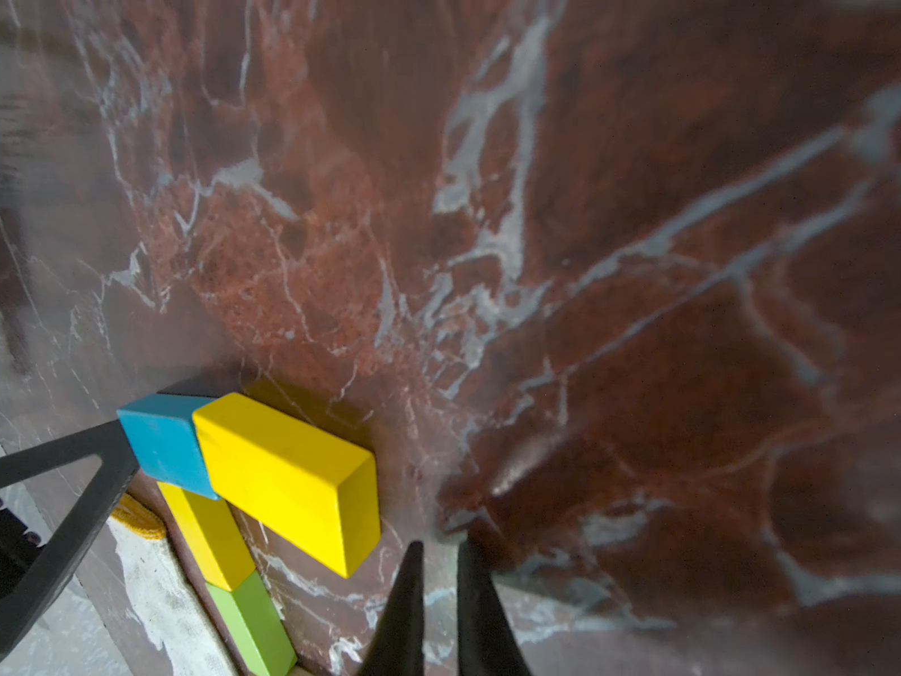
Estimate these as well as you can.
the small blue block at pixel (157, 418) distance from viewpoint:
13.3 cm
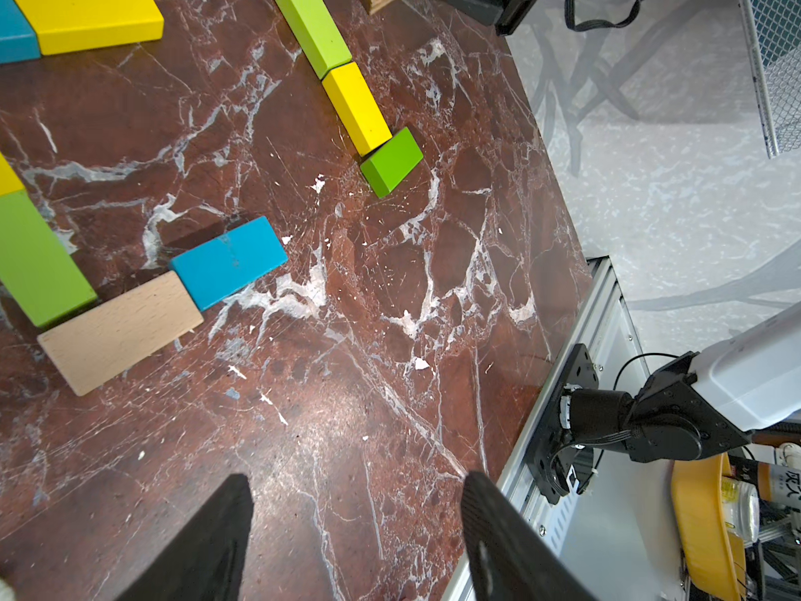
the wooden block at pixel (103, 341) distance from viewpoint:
15.1 cm
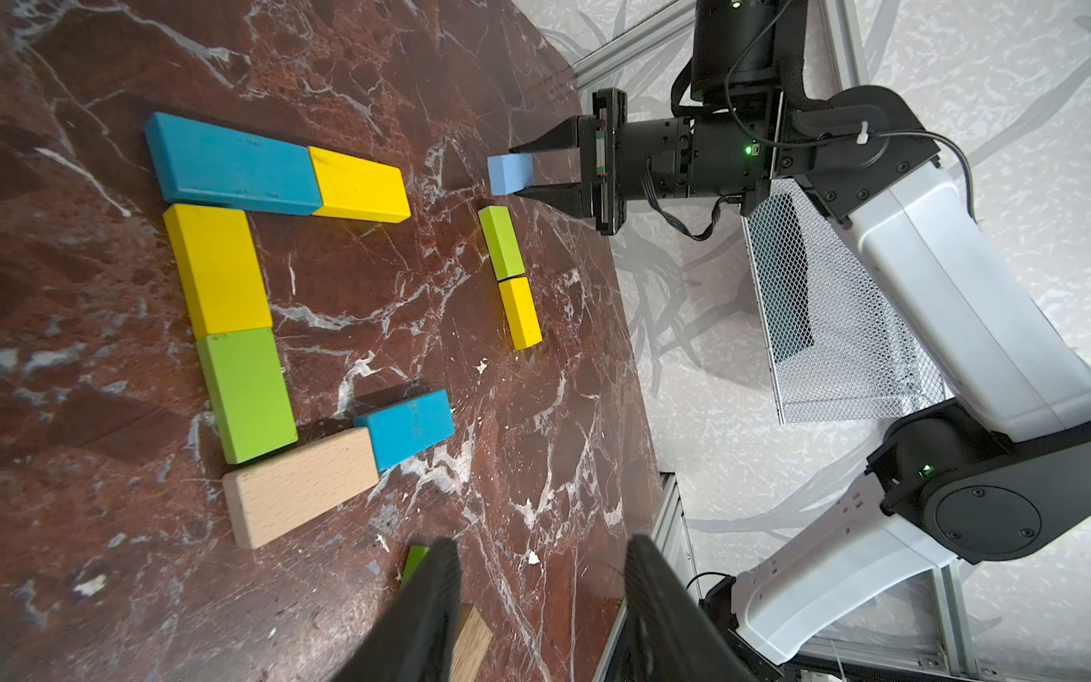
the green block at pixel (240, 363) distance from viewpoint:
16.0 cm
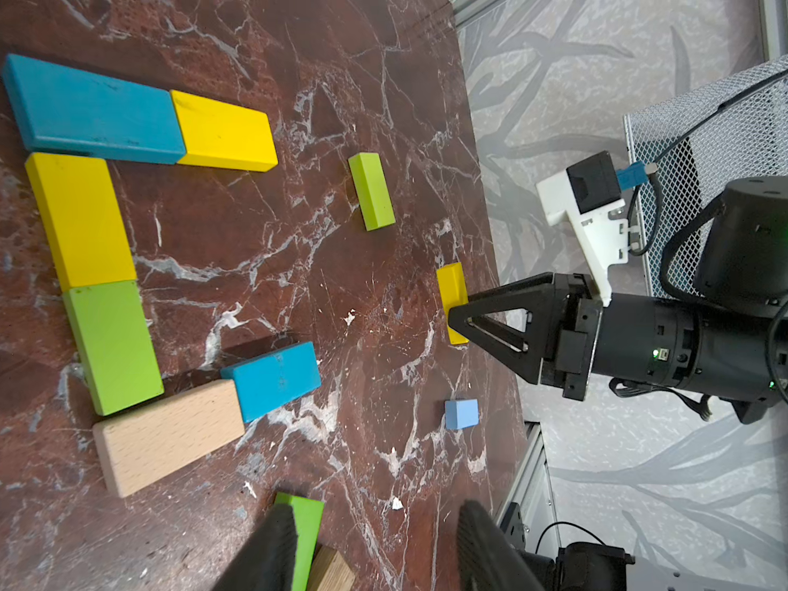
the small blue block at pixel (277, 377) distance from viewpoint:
21.4 cm
